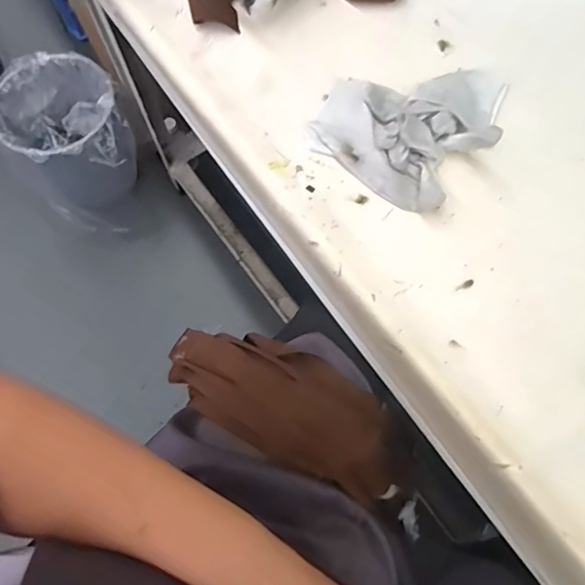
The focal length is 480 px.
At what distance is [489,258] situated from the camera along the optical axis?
38.8 cm

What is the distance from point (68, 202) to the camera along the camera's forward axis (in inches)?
51.95

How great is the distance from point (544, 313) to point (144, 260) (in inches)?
48.56

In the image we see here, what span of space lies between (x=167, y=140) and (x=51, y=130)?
30.0cm

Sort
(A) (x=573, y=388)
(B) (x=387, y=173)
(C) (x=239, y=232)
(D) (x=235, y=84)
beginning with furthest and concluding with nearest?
(C) (x=239, y=232)
(D) (x=235, y=84)
(B) (x=387, y=173)
(A) (x=573, y=388)

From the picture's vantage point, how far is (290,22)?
18.85 inches

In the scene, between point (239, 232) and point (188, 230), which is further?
point (188, 230)

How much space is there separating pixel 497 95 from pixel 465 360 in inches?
10.09

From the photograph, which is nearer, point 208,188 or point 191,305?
point 208,188

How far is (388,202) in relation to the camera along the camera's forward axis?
1.336 ft

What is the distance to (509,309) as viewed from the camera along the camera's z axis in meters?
0.368

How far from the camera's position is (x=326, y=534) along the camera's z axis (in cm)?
42.6

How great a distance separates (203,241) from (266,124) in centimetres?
94.9

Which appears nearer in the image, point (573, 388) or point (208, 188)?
point (573, 388)

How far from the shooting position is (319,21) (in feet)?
1.571

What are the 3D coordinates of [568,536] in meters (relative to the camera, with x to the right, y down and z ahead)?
(0.185, 0.163, 0.322)

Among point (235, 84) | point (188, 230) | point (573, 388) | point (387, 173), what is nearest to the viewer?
point (573, 388)

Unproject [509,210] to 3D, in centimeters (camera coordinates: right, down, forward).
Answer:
(18.3, -6.9, 40.6)

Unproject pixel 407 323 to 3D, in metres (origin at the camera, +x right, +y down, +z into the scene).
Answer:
(0.088, 0.024, 0.369)

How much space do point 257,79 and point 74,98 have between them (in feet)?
3.065

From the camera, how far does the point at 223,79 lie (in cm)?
45.3

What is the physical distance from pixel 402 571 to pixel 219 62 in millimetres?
514

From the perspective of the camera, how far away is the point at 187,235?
4.454ft
